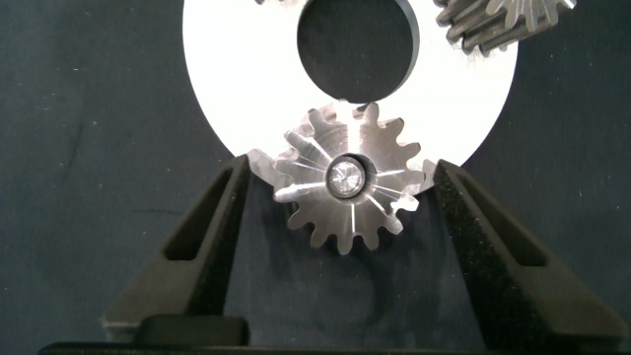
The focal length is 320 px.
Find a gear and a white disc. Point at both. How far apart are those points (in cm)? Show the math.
Gear: at (351, 181), depth ≈ 10.7 cm
White disc: at (257, 93), depth ≈ 12.6 cm
Offset across the image ≈ 4.9 cm
Depth offset = 12.6 − 10.7 = 1.9 cm
Straight-line distance = √(offset across the image² + depth offset²) = √(4.9² + 1.9²) = 5.3 cm
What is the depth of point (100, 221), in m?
0.136
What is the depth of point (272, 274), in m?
0.147
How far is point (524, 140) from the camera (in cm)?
15.2
